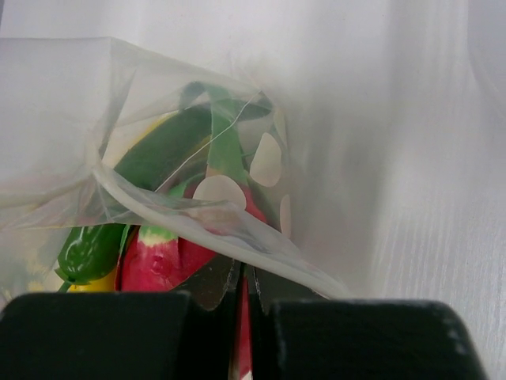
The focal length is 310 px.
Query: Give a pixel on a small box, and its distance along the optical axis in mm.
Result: not in the image
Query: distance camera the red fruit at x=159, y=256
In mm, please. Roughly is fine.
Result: 146 mm
